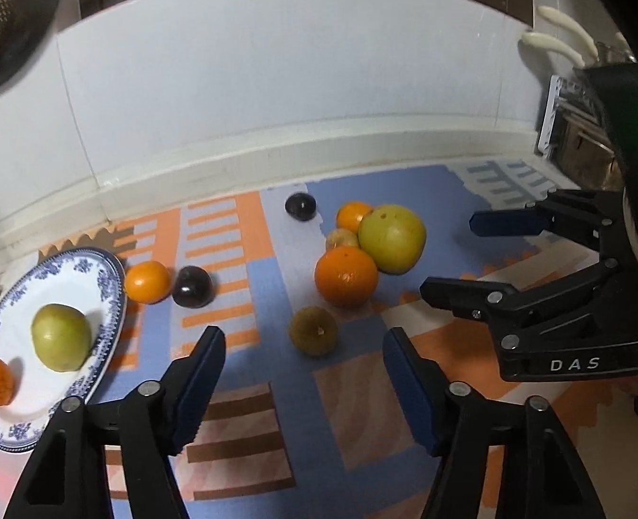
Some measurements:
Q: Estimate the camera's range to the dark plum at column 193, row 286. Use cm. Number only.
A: 18.2
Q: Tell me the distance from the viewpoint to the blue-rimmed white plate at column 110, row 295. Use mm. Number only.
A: 186
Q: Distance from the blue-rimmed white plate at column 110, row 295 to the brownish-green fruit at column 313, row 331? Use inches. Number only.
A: 6.4
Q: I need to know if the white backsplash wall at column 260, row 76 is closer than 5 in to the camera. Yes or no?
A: No
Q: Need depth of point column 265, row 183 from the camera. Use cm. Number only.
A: 31.9
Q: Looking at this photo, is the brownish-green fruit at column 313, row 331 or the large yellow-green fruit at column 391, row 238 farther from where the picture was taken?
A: large yellow-green fruit
